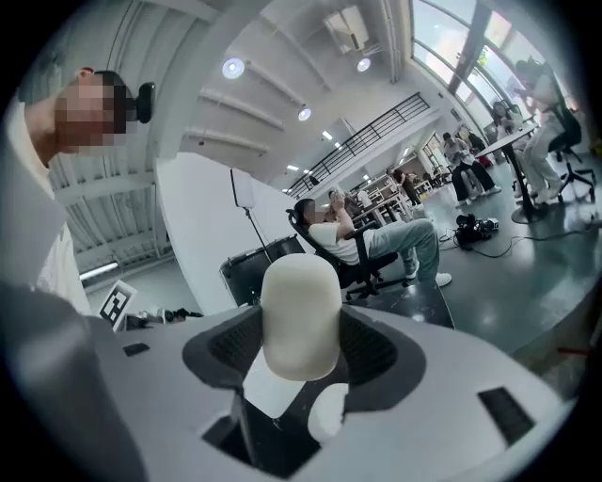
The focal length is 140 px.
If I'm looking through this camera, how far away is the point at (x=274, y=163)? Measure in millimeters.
6952
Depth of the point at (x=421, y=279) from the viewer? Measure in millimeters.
940
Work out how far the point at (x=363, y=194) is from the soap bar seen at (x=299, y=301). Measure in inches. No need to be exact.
231
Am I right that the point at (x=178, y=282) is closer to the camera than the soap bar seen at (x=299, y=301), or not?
Nope.
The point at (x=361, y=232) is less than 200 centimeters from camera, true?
Yep.
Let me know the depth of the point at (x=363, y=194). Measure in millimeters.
5101
